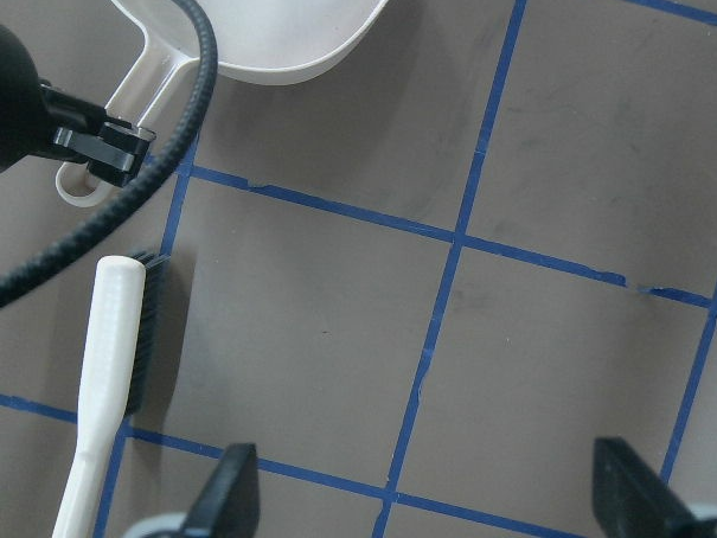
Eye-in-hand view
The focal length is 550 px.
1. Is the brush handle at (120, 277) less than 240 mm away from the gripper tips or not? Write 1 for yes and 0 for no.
0
